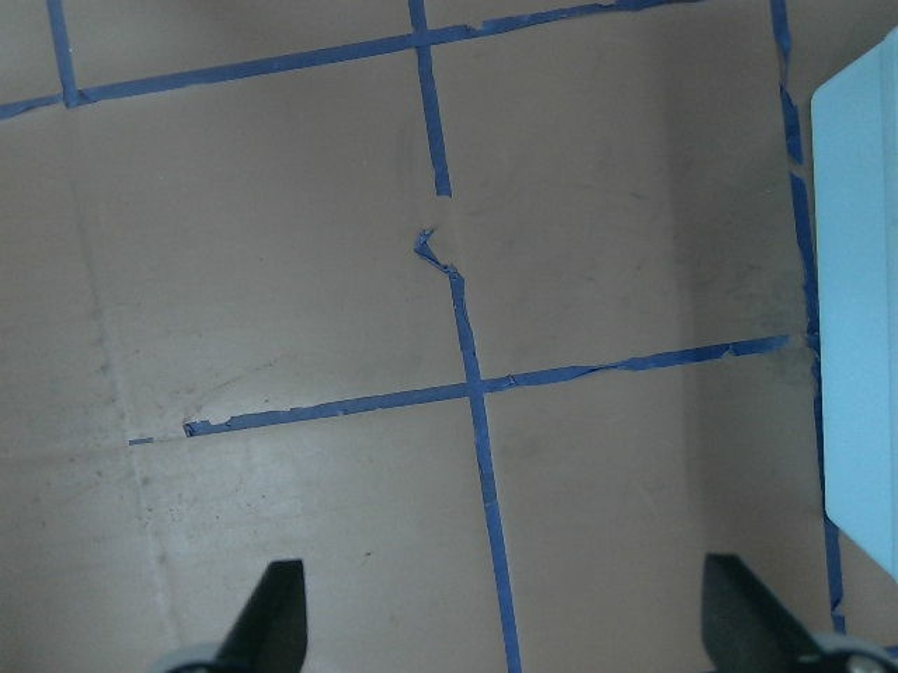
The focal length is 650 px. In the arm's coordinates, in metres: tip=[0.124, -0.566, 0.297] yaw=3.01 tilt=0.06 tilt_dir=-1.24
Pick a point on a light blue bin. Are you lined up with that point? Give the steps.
Light blue bin: pixel (856, 105)
Spot straight below the gripper: (482, 401)
Error right in the picture ≈ 0.228 m
Error up in the picture ≈ 0.182 m
Picture right, in the arm's axes = (cos(yaw), sin(yaw)) = (cos(3.01), sin(3.01)) = (-0.991, 0.131)
Picture up, in the arm's axes = (-sin(yaw), cos(yaw)) = (-0.131, -0.991)
Move = error right · picture right + error up · picture up = 0.228 · (-0.991, 0.131) + 0.182 · (-0.131, -0.991) = (-0.250, -0.150) m
New position = tip + move = (0.124, -0.566) + (-0.250, -0.150) = (-0.126, -0.716) m
Distance to move = √((-0.250)² + (-0.150)²) = 0.292 m
Lined up (within 0.02 m)? 0.292 ≥ 0.02, so no
